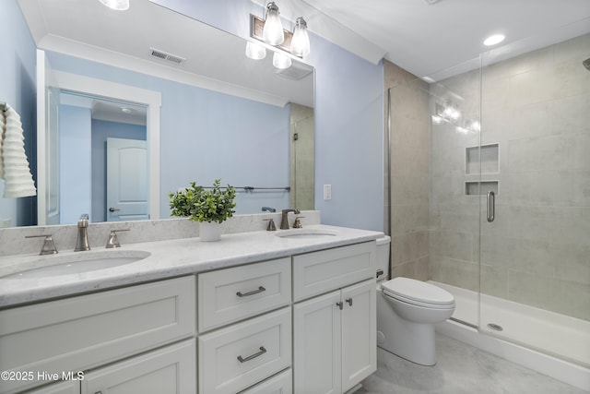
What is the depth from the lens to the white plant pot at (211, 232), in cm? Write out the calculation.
Edge pixels: (199, 231), (221, 231)
Actual span parallel to the image plane ≈ 10.6 cm
Span in the image = 221 - 199 = 22 px
Focal length ≈ 270 px
Depth = focal length × actual span / span in the image = 270 × 10.6 / 22 = 130.1 cm
